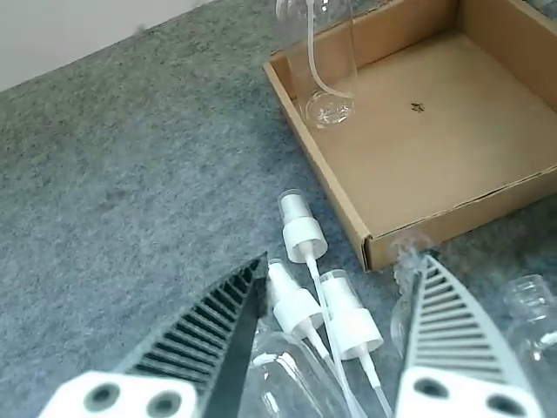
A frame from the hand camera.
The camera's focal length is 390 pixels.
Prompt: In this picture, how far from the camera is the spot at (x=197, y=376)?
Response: 8.4 centimetres

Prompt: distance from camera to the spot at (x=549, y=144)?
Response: 22.7 centimetres

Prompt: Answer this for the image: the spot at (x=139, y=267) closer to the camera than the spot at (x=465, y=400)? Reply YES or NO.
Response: NO

